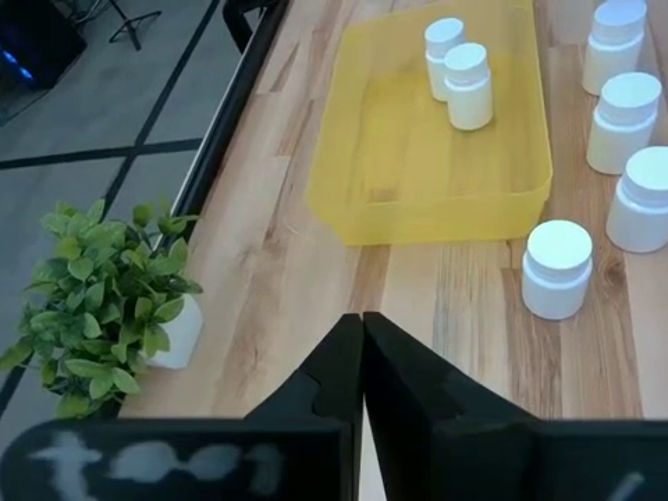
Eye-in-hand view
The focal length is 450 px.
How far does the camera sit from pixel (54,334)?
0.32 m.

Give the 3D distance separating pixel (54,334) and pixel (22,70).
2.88 m.

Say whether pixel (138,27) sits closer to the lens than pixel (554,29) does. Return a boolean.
False

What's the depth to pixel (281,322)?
0.39 m.

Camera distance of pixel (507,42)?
0.47 m.

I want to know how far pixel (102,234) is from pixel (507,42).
0.43 m.

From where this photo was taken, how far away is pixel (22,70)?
2.49 m.

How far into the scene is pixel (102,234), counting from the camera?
0.32 m.

